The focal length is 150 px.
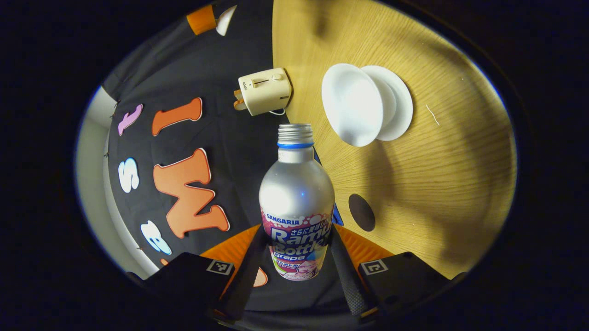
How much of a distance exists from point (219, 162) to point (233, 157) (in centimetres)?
6.0

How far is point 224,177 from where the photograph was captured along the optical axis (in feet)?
1.661

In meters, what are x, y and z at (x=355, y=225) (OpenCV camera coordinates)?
(0.148, 0.162, 0.314)

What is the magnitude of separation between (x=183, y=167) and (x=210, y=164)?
127 millimetres

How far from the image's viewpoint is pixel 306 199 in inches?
3.61

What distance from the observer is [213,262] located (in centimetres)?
6.2

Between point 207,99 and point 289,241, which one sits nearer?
point 289,241

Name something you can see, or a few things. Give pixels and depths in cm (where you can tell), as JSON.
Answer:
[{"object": "dark round coaster", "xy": [361, 212], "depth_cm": 26.4}, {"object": "teacup", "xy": [351, 105]}, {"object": "silver water bottle", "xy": [297, 193]}]

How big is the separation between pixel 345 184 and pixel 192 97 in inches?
27.24

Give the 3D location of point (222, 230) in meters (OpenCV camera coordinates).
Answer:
(-0.274, 0.268, 0.465)

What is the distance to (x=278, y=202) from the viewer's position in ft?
0.309

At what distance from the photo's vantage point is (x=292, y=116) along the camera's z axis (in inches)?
21.20

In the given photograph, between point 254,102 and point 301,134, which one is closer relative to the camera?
point 301,134

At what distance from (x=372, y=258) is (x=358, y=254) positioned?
0.039 ft

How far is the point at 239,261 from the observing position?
0.075 metres

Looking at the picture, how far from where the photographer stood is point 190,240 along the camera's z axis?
17.22 inches

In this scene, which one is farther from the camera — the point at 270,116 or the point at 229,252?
the point at 270,116

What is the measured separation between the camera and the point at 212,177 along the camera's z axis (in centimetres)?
49.7
